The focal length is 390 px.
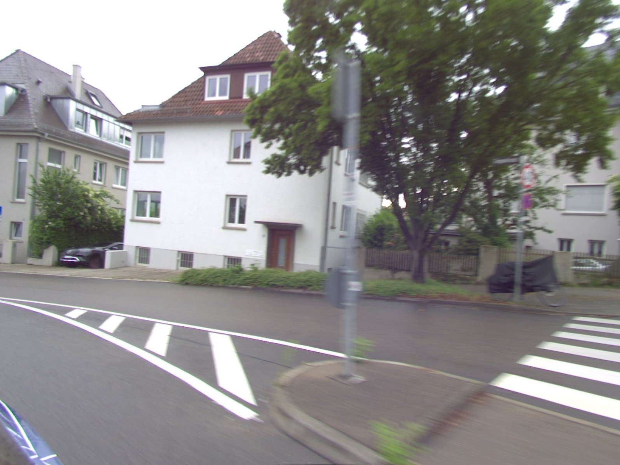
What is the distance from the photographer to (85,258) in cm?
1986

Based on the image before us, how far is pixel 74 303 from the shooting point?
934 cm

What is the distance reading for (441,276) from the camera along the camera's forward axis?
49.8 ft

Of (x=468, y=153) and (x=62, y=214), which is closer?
(x=468, y=153)

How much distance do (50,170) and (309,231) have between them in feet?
47.0

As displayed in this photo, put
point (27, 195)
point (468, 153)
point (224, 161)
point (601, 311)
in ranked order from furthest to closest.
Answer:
1. point (27, 195)
2. point (224, 161)
3. point (468, 153)
4. point (601, 311)

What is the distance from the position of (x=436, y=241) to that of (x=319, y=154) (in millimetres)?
4325

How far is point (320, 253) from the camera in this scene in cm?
1658

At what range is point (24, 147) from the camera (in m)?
22.9

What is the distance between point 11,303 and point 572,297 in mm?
14365

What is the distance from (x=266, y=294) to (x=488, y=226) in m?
10.2

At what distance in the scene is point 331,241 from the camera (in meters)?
17.8

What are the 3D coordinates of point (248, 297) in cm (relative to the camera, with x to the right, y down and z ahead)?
(-213, 220, 1354)

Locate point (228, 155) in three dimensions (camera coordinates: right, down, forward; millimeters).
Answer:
(-3836, -3524, 18445)

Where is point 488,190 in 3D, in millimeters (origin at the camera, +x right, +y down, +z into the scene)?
(7760, -1773, 16487)

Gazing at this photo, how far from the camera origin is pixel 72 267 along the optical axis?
20998 mm

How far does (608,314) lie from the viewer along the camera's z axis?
7.82m

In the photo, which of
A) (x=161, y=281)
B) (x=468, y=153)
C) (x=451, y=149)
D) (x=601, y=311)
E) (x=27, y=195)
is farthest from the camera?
(x=27, y=195)

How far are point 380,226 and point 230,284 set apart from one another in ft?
27.5

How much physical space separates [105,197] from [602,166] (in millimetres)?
23565

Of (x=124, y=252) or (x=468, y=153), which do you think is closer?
(x=468, y=153)

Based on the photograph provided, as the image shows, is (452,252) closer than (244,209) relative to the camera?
Yes

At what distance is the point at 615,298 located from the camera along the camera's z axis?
1073 cm
